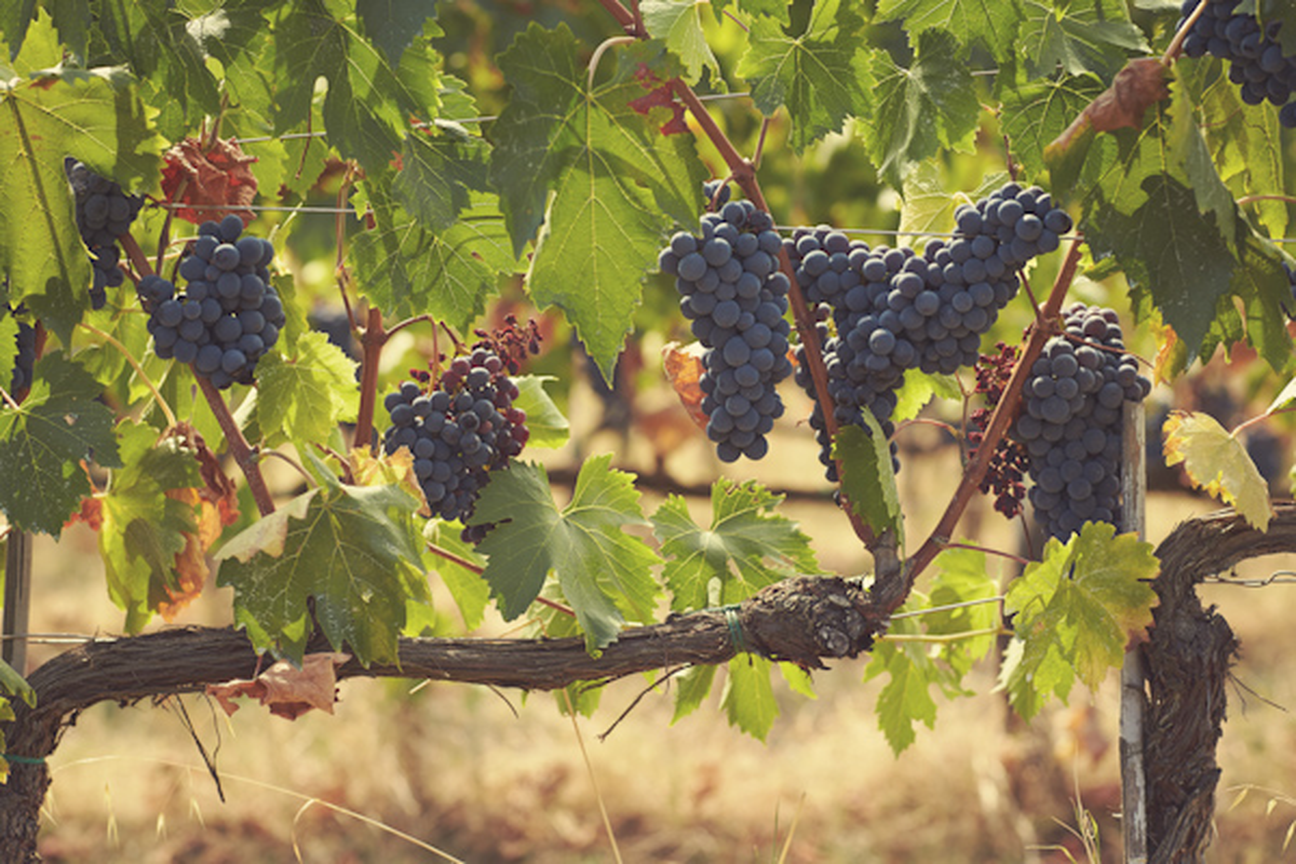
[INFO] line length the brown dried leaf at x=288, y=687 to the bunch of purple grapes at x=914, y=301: 42 cm
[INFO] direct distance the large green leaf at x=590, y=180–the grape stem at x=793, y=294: 16 cm
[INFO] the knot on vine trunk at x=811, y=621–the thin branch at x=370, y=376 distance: 32 cm
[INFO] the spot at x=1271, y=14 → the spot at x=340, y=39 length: 48 cm
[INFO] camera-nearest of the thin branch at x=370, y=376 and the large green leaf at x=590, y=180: the large green leaf
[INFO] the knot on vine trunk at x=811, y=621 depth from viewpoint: 108 cm
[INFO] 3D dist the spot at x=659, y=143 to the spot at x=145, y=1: 29 cm
